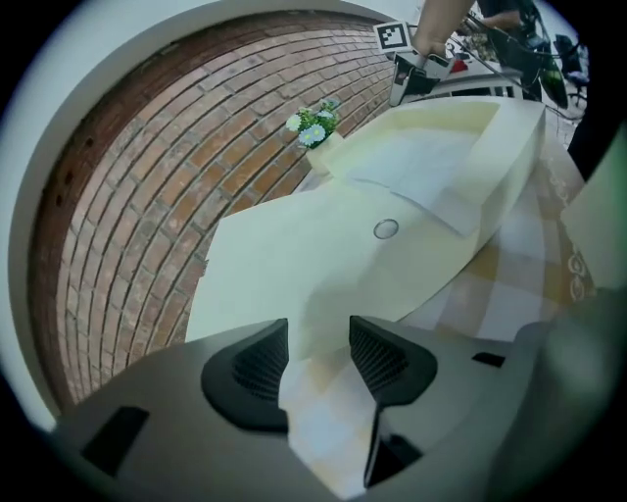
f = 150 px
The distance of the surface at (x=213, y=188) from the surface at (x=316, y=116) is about 12.8 in.
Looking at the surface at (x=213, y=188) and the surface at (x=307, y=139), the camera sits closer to the surface at (x=307, y=139).
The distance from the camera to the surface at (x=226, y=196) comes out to 14.5 in.
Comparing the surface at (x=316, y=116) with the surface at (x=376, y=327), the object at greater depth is the surface at (x=316, y=116).
